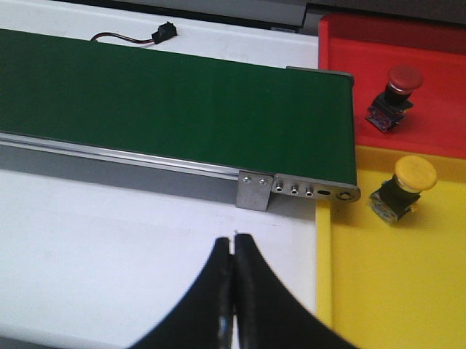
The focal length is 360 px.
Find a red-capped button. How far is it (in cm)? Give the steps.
Position in the image: (405, 78)
Edges: (389, 78), (422, 78)
Apparent size = 422 − 389 = 33 px
True size ≈ 3.6 cm
Depth = focal length × true size ÷ apparent size = 360 × 3.6 ÷ 33 = 39.3 cm
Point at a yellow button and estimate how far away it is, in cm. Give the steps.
Position in the image: (416, 174)
Edges: (395, 173), (436, 173)
Apparent size = 436 − 395 = 41 px
True size ≈ 3.7 cm
Depth = focal length × true size ÷ apparent size = 360 × 3.7 ÷ 41 = 32.5 cm
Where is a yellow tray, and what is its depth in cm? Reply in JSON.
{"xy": [392, 280], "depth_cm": 34.8}
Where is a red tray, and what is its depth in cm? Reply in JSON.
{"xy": [362, 46], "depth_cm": 55.4}
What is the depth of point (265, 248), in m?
0.37
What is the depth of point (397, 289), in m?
0.34
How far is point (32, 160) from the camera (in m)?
0.42
